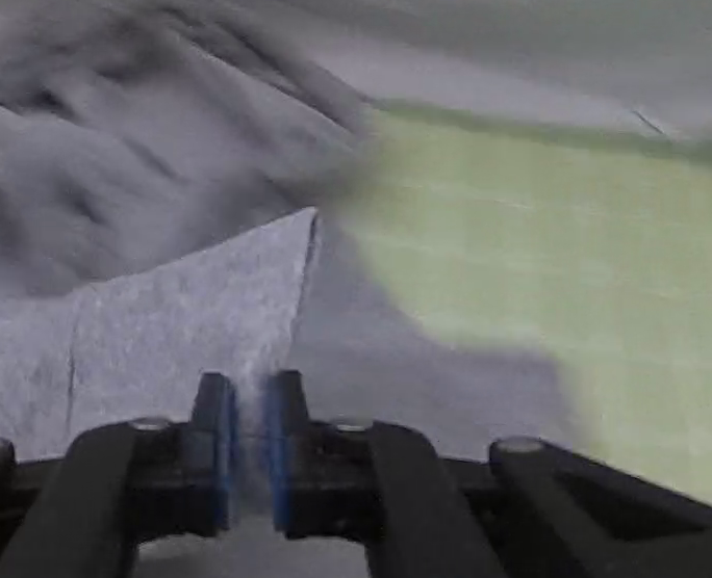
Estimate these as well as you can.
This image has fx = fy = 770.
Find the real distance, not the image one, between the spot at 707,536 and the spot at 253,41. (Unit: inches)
16 inches
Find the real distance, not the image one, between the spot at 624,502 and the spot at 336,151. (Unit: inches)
11 inches
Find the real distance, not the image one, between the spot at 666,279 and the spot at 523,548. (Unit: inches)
12 inches
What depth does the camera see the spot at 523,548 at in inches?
3 inches
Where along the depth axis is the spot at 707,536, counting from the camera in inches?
3 inches
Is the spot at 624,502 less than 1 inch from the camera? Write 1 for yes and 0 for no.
0
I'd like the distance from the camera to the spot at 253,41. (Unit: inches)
16 inches
